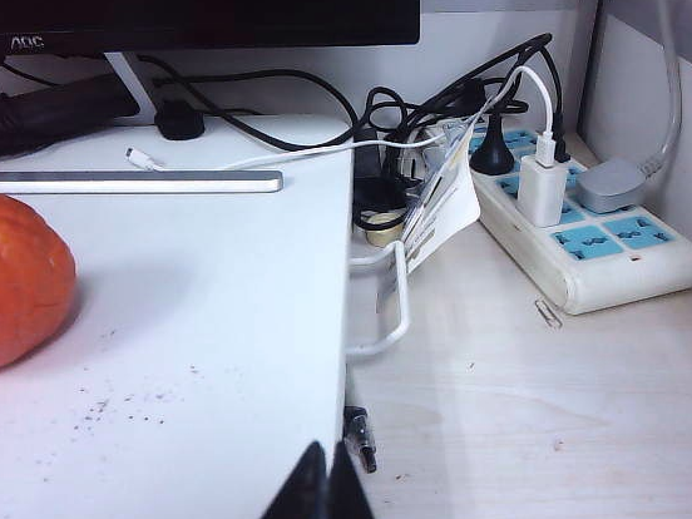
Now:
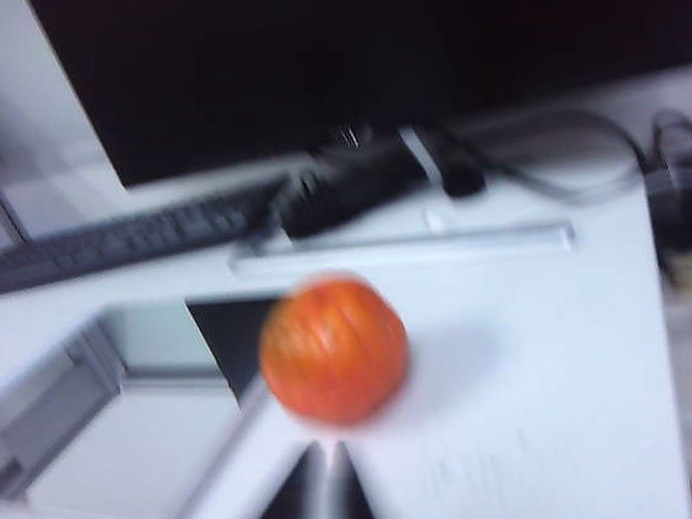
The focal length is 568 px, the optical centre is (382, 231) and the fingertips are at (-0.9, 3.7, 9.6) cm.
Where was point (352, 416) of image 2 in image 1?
out of view
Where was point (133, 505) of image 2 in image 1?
out of view
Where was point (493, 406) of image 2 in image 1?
[167, 343]
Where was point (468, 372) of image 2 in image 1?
[146, 311]
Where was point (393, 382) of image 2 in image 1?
[54, 323]
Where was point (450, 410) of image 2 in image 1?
[119, 348]
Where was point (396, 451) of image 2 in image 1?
[50, 395]
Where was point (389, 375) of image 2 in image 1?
[49, 315]
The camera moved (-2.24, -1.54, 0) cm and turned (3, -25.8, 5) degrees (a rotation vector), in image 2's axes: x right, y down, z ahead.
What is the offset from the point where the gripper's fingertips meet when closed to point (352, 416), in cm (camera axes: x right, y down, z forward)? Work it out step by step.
Same point in image 1: out of view, so can't triangulate
Depth by eye ≈ 28.2 cm
Right of the camera = (x - centre x) × depth / focal length = (352 - 382) × 28.2 / 568 = -1.5 cm
Down from the camera = (y - centre y) × depth / focal length = (416 - 231) × 28.2 / 568 = 9.2 cm
Offset = (right, down, depth) - fingertips = (-1.5, 9.2, 28.2) - (-0.9, 3.7, 9.6) = (-0.6, 5.5, 18.6) cm
Between the fingers? no
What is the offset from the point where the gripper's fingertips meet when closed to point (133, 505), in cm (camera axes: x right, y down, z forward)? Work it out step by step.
Same point in image 1: out of view, so can't triangulate
Depth by eye ≈ 29.1 cm
Right of the camera ≈ -12.6 cm
Down from the camera ≈ 13.9 cm
Offset = (right, down, depth) - fingertips = (-12.6, 13.9, 29.1) - (-0.9, 3.7, 9.6) = (-11.7, 10.2, 19.5) cm
Between the fingers? no
